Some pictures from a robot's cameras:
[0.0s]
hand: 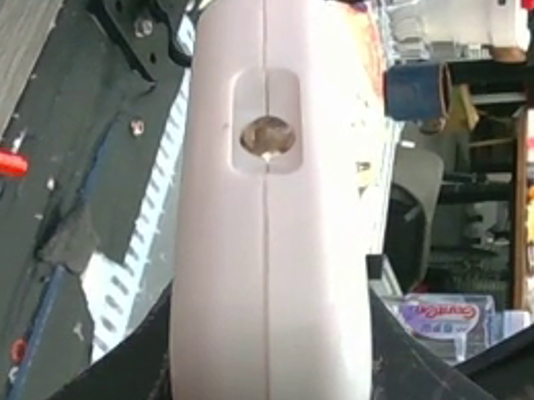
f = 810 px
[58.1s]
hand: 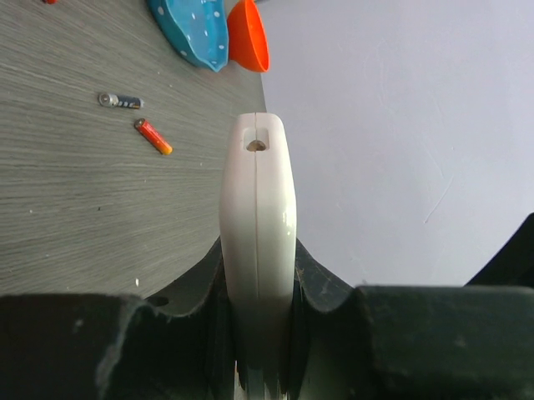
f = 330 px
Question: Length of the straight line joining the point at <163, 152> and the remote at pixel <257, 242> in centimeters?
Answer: 25.3 centimeters.

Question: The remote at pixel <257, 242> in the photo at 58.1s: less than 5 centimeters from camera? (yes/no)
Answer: No.

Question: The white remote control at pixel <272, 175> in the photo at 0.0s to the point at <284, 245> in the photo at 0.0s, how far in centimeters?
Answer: 0.7 centimeters.

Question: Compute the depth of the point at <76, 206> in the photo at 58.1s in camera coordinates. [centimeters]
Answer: 20.4 centimeters.

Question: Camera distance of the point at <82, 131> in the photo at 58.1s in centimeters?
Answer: 21.8 centimeters.

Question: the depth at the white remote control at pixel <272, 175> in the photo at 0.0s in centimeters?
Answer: 7.0 centimeters.

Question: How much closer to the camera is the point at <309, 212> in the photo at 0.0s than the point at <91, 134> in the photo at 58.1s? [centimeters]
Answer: 15.8 centimeters.

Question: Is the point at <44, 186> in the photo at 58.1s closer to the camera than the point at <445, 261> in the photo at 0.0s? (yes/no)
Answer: Yes.

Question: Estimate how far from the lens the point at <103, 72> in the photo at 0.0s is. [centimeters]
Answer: 41.5 centimeters.

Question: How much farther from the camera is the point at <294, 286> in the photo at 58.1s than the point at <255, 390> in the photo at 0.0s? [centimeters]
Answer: 2.0 centimeters.

